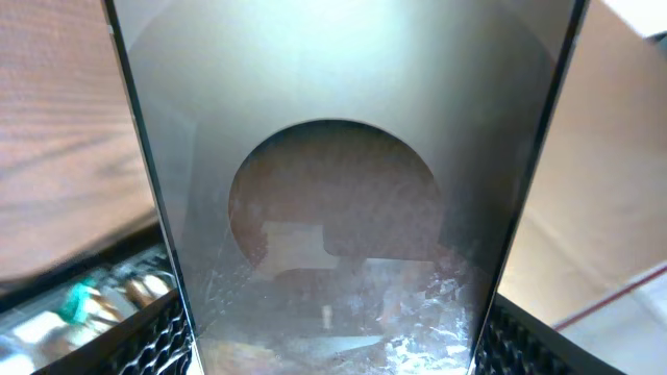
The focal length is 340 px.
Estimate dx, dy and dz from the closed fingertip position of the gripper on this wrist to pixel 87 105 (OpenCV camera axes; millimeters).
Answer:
(-155, -85, 114)

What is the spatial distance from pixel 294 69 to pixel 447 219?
4.6 cm

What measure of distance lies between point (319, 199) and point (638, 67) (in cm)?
92.5

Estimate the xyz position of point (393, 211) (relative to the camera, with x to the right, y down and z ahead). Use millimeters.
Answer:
(13, 5, 77)

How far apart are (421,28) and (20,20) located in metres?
0.178

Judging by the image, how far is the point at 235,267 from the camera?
0.084 metres

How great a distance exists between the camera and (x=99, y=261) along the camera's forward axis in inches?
15.59

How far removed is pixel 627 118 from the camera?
0.723 metres

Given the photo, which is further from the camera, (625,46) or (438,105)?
(625,46)

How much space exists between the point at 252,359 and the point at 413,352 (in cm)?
4.6

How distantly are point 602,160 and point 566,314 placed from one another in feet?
1.290

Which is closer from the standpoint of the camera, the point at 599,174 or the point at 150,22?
the point at 150,22

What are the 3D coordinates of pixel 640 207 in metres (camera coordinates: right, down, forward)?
(0.680, 0.045, 0.749)

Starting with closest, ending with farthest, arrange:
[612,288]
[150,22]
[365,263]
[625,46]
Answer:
1. [150,22]
2. [365,263]
3. [625,46]
4. [612,288]

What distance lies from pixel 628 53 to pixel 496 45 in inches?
35.42

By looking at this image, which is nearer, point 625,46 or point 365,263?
point 365,263

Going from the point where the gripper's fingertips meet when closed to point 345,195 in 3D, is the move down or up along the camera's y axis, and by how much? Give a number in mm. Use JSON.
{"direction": "up", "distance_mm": 32}

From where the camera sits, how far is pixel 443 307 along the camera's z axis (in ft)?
0.287

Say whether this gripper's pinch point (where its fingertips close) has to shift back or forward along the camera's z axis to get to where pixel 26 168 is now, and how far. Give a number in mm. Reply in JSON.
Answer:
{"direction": "forward", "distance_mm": 116}

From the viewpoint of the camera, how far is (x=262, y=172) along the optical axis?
0.074 meters

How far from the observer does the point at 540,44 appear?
0.061 metres

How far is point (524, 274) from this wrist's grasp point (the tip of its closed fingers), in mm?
927

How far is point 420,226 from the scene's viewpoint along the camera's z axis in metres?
0.078

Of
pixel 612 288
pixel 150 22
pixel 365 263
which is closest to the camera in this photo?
pixel 150 22

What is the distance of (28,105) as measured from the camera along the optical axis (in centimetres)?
17.9

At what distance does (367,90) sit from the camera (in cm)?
6.6

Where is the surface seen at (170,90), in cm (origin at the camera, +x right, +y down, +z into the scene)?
(-3.3, -1.9, 6.7)
